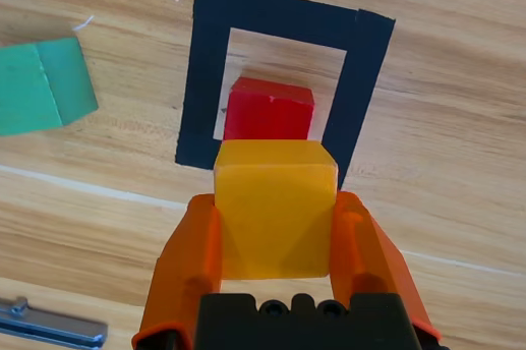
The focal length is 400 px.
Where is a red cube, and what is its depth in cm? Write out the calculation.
Position in the image: (269, 110)
Endpoints: (227, 107), (311, 120)
Size in the image = √((311 - 227)² + (120 - 107)²) = 85 px
True size ≈ 4.0 cm
Distance from the camera = focal length · true size / size in the image = 400 · 4.0 / 85 = 18.8 cm
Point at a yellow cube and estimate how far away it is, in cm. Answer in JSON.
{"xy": [273, 217], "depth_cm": 13.1}
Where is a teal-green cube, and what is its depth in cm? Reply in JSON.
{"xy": [28, 84], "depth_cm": 18.7}
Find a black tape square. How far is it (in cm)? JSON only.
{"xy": [203, 75], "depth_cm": 22.0}
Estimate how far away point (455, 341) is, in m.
0.284
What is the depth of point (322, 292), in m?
0.264
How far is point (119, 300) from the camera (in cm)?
29.1
